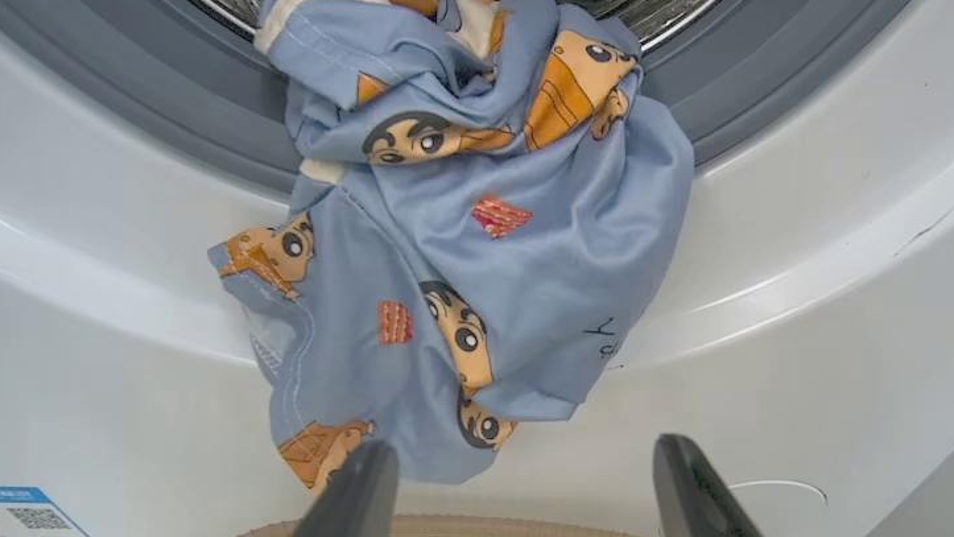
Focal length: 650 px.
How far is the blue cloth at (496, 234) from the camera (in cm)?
21.6
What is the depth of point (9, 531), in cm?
36.1
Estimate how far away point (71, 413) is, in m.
0.29
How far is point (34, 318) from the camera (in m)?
0.24
